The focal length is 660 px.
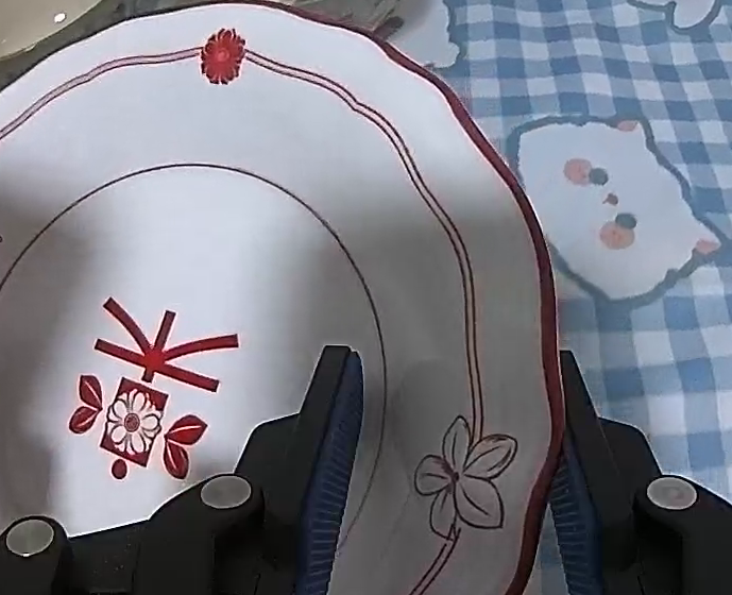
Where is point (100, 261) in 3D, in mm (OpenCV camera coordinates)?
(-66, -7, 154)

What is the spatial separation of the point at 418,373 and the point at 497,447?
2.6 centimetres

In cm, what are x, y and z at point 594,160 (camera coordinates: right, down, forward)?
(10.5, -6.2, 28.3)

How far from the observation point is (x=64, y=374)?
14.7 centimetres

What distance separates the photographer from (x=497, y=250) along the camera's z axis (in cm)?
11.0

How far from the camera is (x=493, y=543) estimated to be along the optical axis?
0.09 metres

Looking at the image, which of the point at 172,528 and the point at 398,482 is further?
the point at 398,482

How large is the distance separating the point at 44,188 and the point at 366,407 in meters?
0.10

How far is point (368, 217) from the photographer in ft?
0.44

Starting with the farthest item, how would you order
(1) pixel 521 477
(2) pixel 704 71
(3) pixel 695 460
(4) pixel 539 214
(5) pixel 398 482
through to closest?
(2) pixel 704 71 > (4) pixel 539 214 > (3) pixel 695 460 > (5) pixel 398 482 > (1) pixel 521 477

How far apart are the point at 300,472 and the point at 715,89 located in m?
0.32

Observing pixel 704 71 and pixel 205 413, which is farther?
pixel 704 71

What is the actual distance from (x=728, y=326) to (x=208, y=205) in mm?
203

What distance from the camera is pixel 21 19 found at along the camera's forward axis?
0.33 meters

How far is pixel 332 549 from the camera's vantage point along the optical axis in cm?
8.7

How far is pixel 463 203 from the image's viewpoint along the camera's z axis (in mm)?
116

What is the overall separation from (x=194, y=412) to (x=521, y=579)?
3.08 inches

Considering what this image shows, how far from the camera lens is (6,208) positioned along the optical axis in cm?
15.5

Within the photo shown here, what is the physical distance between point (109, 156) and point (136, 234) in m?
0.02

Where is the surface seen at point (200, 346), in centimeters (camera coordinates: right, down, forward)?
(-3.7, 1.2, 14.3)

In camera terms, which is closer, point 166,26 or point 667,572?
point 667,572

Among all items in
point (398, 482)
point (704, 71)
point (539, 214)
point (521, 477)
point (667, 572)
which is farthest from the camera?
point (704, 71)

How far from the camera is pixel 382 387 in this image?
129 mm
